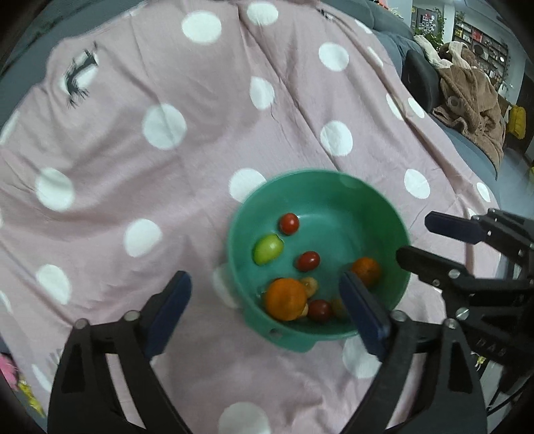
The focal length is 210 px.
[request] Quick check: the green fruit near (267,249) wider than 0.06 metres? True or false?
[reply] false
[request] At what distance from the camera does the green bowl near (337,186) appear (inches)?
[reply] About 10.6 inches.
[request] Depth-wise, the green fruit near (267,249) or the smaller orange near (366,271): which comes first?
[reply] The smaller orange, by the look of it.
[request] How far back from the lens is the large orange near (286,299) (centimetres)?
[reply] Somewhere near 18.6 centimetres.
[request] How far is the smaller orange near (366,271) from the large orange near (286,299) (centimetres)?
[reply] My estimate is 10.5 centimetres.
